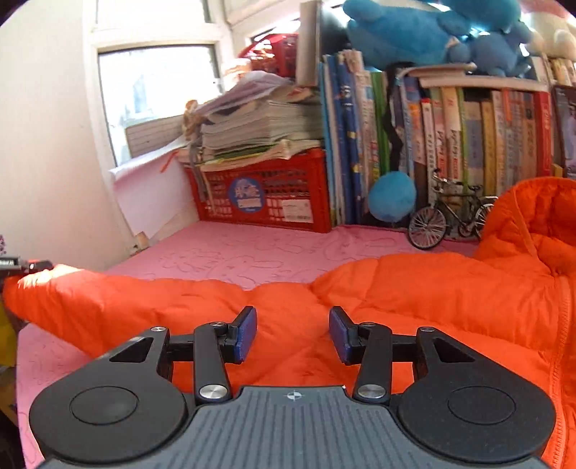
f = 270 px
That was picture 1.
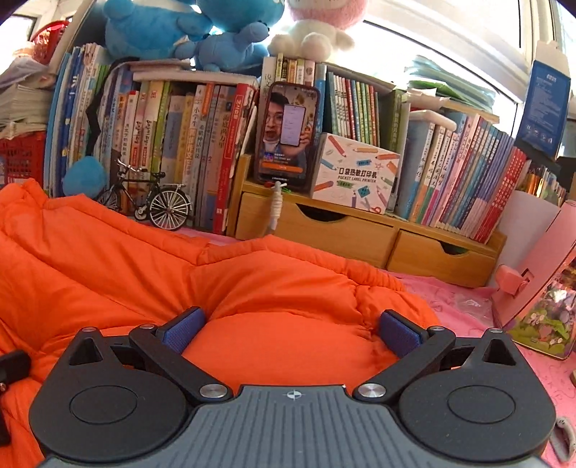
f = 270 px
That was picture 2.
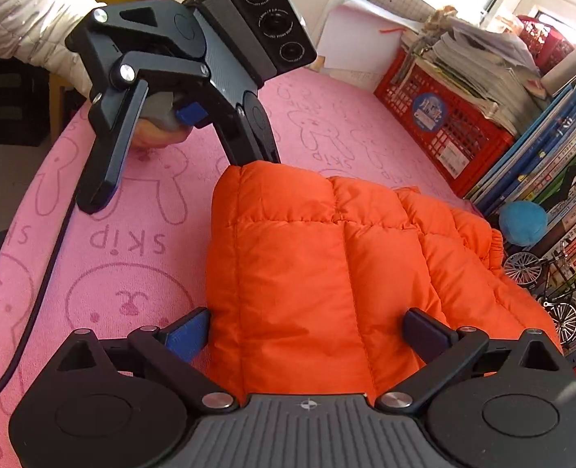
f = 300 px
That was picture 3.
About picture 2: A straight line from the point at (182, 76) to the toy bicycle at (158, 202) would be 194 millimetres long.
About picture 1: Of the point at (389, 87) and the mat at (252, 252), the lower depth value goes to the point at (389, 87).
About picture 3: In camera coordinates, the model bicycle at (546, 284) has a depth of 301 millimetres.
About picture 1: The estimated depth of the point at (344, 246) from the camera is 392 millimetres.
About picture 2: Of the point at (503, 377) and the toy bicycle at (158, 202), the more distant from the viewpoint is the toy bicycle at (158, 202).
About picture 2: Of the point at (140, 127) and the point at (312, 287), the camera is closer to the point at (312, 287).
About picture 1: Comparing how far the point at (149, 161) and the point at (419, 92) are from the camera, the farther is the point at (149, 161).
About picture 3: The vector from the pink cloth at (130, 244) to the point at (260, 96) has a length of 296 millimetres.
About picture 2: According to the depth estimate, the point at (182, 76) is 308 millimetres from the camera.
